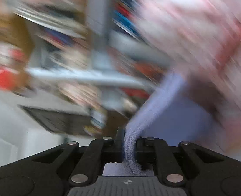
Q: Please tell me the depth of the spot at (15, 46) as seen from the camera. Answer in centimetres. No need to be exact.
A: 56 centimetres.
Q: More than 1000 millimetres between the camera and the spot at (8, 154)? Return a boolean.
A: True
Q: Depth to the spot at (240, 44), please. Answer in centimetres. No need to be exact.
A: 21 centimetres.
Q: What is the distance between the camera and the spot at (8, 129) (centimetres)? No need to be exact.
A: 225 centimetres.
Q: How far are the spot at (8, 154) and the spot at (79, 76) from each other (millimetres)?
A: 2809 millimetres.
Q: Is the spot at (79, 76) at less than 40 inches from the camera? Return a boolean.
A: True
